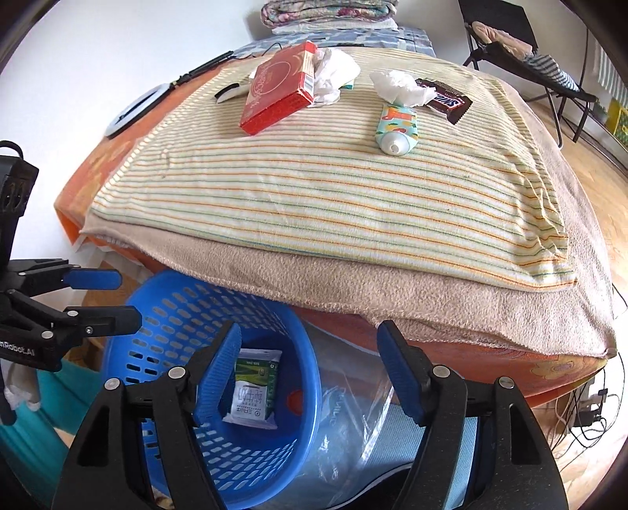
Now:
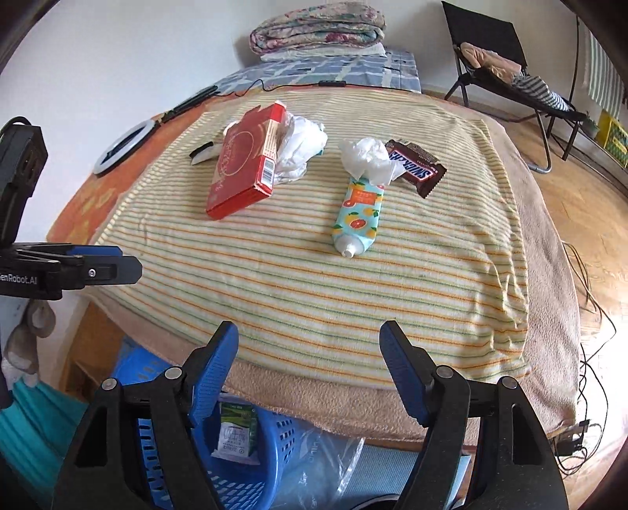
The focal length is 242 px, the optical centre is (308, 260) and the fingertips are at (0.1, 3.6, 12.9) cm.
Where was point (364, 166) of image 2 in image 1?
[397, 91]
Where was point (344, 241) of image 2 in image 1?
[389, 138]
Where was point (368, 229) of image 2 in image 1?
[410, 134]
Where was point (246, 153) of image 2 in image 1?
[283, 76]
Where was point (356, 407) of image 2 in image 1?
[424, 299]
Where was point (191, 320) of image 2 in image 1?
[222, 221]
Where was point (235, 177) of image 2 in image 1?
[272, 93]
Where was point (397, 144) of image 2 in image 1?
[424, 81]
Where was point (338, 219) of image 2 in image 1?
[378, 128]
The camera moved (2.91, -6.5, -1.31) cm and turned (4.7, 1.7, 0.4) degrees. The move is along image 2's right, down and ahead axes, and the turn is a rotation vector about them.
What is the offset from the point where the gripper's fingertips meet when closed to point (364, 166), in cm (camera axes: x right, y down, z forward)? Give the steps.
In image 1: (397, 91)
Lens distortion: too large to triangulate
Depth ≈ 21.7 cm
Right of the camera ≈ 5.4 cm
Down from the camera ≈ -9.0 cm
From the fingertips = (right, down, depth) − fingertips = (5.4, -9.0, 21.7) − (0.1, 3.6, 12.9) = (5.3, -12.6, 8.8) cm
Is that point where the fingertips would close? no
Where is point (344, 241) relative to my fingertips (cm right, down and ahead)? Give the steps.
In image 1: (389, 138)
Lens distortion: too large to triangulate
Depth ≈ 18.1 cm
Right of the camera = (x − centre x) × depth / focal length = (344 − 308) × 18.1 / 242 = 2.7 cm
Down from the camera = (y − centre y) × depth / focal length = (241 − 260) × 18.1 / 242 = -1.4 cm
From the fingertips = (right, down, depth) − fingertips = (2.7, -1.4, 18.1) − (0.1, 3.6, 12.9) = (2.6, -5.0, 5.2) cm
Is that point where the fingertips would close? no
